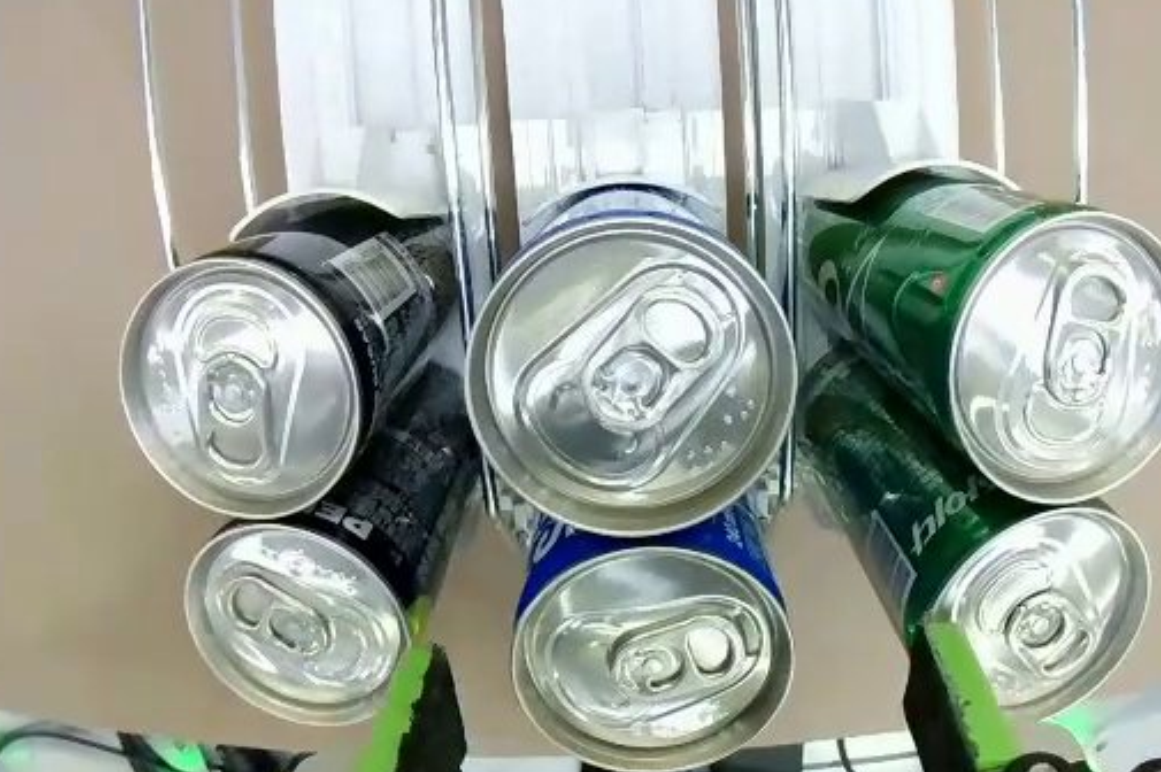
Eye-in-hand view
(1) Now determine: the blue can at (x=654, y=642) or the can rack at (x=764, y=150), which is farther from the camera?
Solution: The can rack.
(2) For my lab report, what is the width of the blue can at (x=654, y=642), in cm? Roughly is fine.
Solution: 5 centimetres.
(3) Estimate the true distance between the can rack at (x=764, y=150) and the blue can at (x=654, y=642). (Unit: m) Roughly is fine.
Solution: 0.16 metres.
